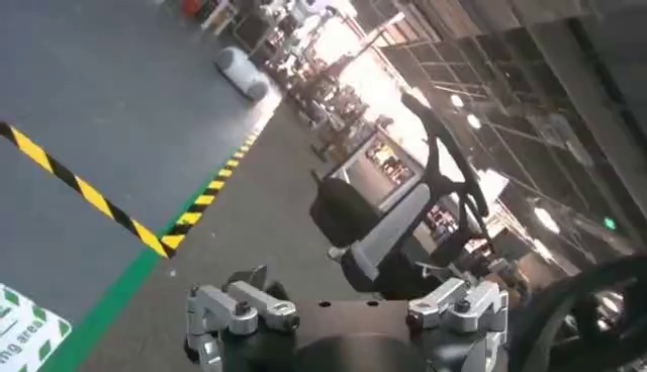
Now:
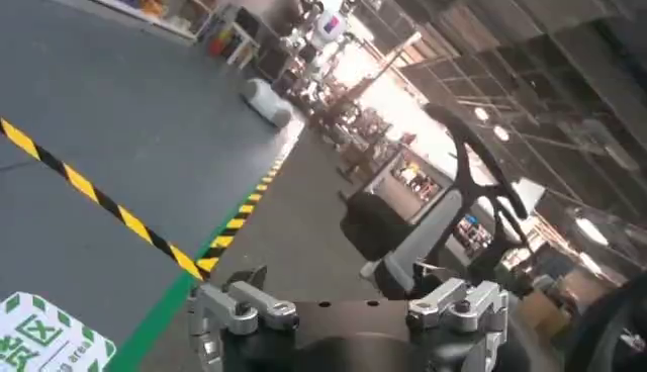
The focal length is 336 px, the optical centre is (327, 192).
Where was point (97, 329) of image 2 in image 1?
[49, 307]
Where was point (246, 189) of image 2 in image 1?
[215, 164]
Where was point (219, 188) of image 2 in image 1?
[188, 162]
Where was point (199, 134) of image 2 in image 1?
[168, 103]
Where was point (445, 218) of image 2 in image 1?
[413, 210]
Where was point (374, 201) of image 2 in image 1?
[344, 188]
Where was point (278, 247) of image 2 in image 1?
[247, 225]
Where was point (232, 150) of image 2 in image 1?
[202, 121]
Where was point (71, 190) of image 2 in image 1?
[19, 156]
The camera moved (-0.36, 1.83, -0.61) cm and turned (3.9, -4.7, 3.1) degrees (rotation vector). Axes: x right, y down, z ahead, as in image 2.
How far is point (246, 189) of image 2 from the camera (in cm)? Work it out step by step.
Same point in image 1: (215, 164)
Lens distortion: small
With the camera's turn undone = (215, 164) rotated by (-3.9, 4.7, -3.1) degrees = (244, 193)
Disparity in y = 193 - 189 = 4 px, too small to triangulate
Depth ≈ 180.8 cm
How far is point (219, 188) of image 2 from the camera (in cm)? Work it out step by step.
Same point in image 1: (188, 162)
Lens distortion: small
With the camera's turn undone = (188, 162) rotated by (-3.9, 4.7, -3.1) degrees = (219, 192)
Disparity in y = 192 - 188 = 4 px, too small to triangulate
Depth ≈ 158.4 cm
